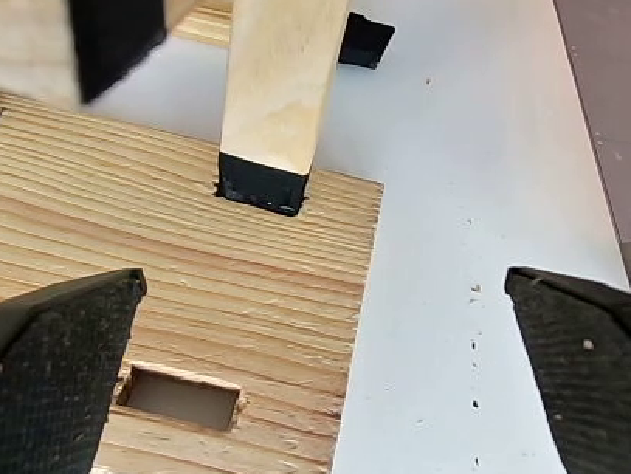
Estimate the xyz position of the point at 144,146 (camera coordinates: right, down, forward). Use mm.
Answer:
(-77, -41, 211)

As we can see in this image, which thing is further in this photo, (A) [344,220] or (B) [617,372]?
(A) [344,220]

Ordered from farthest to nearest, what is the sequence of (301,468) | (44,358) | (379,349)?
(379,349) → (301,468) → (44,358)

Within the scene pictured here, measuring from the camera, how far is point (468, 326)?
8.01 inches

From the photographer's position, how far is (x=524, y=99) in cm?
30.7

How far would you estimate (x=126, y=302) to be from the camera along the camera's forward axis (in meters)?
0.09

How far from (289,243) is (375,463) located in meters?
0.09

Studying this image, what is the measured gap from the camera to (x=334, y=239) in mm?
193

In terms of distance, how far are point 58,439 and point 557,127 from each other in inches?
12.15

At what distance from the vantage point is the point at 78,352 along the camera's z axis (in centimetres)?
7.3

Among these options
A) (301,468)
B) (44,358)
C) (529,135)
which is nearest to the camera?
(44,358)

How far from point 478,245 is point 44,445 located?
206 mm

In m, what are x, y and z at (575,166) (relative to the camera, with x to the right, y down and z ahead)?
(0.150, -0.041, 0.275)

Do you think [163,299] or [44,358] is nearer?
[44,358]

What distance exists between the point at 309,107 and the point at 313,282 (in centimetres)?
6.5

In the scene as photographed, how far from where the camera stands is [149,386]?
150mm

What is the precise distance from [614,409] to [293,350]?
4.26 inches

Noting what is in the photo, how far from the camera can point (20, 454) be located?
0.06 metres

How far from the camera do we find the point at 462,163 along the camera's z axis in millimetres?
266

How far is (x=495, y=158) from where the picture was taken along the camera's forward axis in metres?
0.27

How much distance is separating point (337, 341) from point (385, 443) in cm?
4.2

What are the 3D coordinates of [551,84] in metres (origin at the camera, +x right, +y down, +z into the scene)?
(0.158, -0.102, 0.321)

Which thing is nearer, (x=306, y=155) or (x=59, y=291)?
(x=59, y=291)
